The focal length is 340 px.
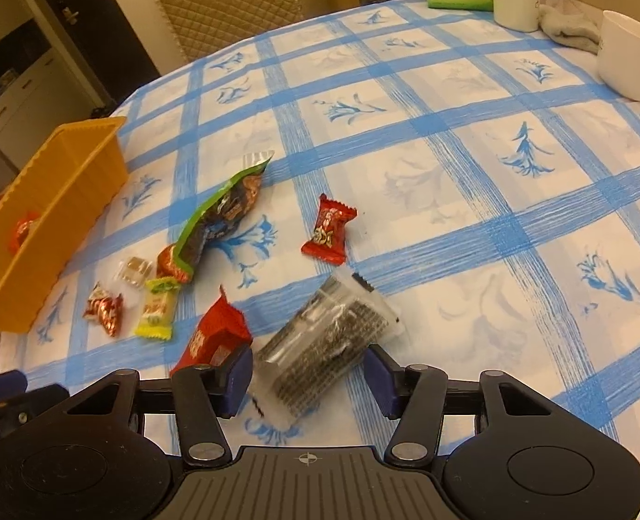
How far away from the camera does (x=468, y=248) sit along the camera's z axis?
0.654ft

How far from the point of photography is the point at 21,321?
9.79 inches

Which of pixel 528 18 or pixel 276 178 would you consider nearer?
pixel 276 178

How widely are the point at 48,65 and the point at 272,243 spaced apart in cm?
301.9

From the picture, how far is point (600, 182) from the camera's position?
0.646 ft

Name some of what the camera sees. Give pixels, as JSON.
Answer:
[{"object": "clear sachet", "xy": [332, 333]}]

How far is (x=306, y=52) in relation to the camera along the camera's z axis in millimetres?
398

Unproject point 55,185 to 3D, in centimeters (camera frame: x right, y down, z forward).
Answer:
(-37.6, -11.0, 38.1)

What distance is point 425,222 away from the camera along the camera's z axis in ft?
0.710

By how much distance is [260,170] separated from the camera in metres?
0.250

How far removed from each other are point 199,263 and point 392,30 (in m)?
0.396

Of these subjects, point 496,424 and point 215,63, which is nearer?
point 496,424

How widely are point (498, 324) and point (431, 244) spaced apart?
0.065 meters

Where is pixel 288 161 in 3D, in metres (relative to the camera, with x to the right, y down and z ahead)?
(-0.026, -0.082, 0.280)

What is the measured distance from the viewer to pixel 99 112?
7.638ft

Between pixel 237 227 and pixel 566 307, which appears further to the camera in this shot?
pixel 237 227

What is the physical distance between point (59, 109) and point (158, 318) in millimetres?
2817

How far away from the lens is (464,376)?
0.529 ft
